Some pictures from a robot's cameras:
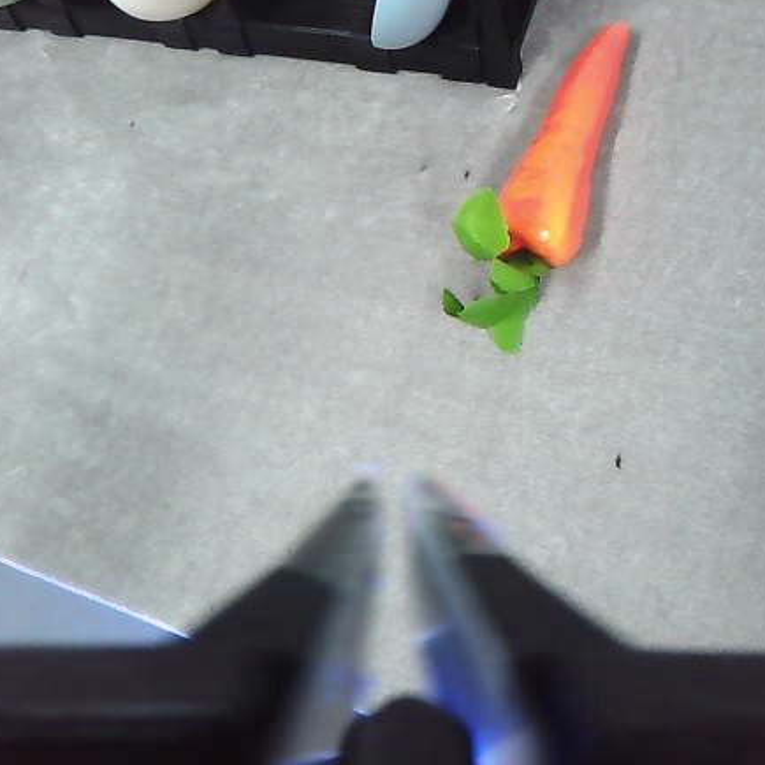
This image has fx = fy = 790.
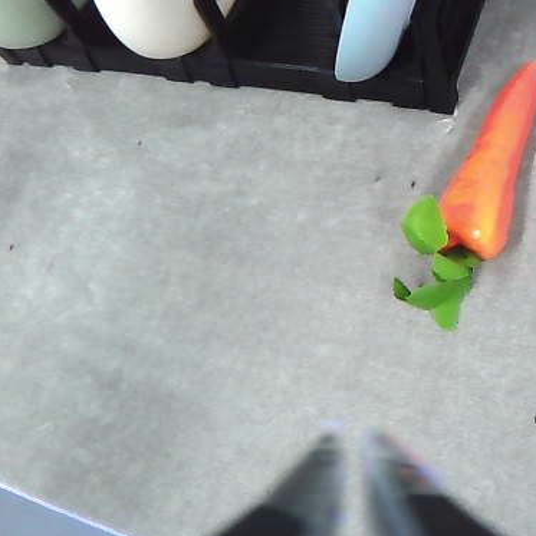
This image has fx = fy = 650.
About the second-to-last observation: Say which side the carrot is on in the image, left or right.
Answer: Right.
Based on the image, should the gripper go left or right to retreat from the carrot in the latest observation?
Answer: Left.
